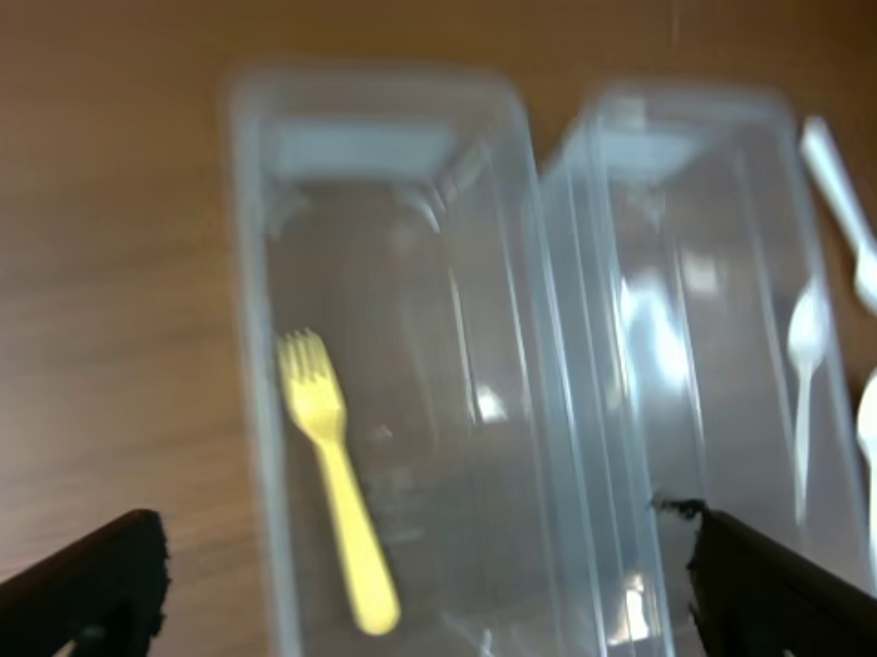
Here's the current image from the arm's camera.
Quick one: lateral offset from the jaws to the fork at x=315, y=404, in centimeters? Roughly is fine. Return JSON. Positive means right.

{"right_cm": -6}

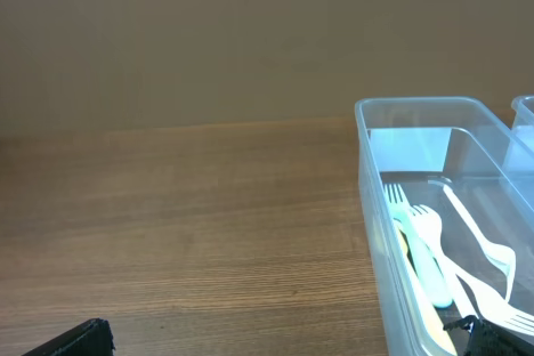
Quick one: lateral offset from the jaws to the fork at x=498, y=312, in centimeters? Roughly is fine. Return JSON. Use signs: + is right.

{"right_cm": 16}

